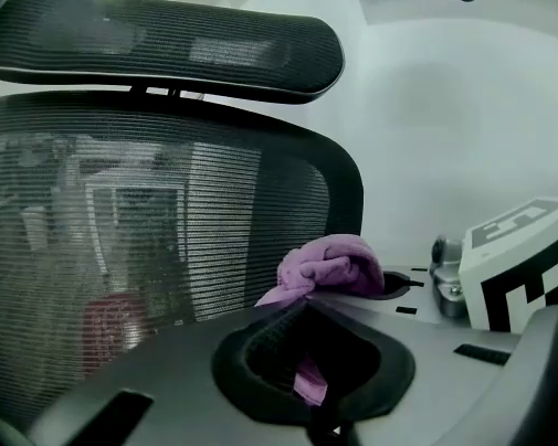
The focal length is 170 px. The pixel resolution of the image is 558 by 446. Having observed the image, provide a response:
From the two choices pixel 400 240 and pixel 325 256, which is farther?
pixel 400 240

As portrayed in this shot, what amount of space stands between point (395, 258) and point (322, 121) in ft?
1.019

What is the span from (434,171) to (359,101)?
0.652 feet

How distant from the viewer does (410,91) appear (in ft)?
0.606

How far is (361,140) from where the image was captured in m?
0.267

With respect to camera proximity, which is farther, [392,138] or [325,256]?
[392,138]

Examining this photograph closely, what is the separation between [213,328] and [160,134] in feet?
0.595

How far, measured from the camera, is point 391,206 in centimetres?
24.1

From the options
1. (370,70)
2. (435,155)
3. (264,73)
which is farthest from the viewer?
(370,70)

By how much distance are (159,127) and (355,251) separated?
225 millimetres

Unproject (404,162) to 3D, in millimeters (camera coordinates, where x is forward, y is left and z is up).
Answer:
(219, -208, 102)

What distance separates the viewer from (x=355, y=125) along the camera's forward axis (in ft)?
0.890

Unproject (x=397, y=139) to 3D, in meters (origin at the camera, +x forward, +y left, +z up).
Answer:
(0.222, -0.200, 0.146)

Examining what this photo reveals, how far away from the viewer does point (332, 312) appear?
80 mm

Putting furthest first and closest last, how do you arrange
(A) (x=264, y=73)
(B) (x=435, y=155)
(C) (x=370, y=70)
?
(C) (x=370, y=70) → (B) (x=435, y=155) → (A) (x=264, y=73)

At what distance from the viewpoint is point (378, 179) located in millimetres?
254

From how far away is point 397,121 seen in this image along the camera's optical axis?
0.708 ft

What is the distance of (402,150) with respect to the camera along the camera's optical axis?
218mm

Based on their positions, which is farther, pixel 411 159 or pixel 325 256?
pixel 411 159

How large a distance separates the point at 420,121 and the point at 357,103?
0.129 meters

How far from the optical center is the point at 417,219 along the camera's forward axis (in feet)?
0.698

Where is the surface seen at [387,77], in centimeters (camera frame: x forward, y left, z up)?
(20.8, -19.4, 27.8)

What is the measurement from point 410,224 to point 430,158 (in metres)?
0.116
